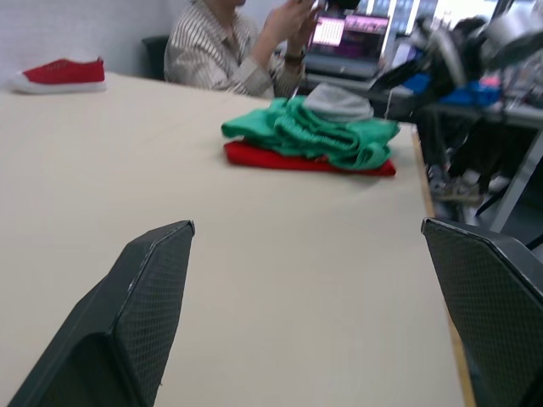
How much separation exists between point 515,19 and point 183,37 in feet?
2.71

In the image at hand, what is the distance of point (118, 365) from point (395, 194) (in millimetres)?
393

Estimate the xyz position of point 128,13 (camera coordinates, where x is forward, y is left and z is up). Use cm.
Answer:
(86.4, 37.5, 49.2)

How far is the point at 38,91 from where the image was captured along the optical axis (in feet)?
2.16

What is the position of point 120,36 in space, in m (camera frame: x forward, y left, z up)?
(0.857, 0.394, 0.429)

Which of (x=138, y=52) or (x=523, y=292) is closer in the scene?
(x=523, y=292)

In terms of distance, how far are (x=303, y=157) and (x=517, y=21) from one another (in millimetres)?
289

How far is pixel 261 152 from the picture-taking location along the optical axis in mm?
456

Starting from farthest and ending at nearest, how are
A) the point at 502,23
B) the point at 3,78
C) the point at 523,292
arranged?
1. the point at 3,78
2. the point at 502,23
3. the point at 523,292

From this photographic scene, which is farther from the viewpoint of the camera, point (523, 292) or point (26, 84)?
point (26, 84)

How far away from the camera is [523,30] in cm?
36.9

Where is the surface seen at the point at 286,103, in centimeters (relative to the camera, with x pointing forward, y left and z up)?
(53.2, -2.3, 15.8)

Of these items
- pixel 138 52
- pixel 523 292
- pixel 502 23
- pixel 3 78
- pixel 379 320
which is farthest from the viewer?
pixel 138 52

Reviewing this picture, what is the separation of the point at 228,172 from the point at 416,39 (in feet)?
1.03

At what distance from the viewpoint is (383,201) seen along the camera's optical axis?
1.270 ft

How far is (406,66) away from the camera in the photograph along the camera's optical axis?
467mm

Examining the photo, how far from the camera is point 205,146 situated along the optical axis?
0.48m

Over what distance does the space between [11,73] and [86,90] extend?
0.439ft

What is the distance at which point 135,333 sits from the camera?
2.43 inches

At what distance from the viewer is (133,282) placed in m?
0.07

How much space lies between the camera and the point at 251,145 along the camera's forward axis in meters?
0.47

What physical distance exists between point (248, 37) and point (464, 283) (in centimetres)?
113.7

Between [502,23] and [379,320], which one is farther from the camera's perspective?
[502,23]
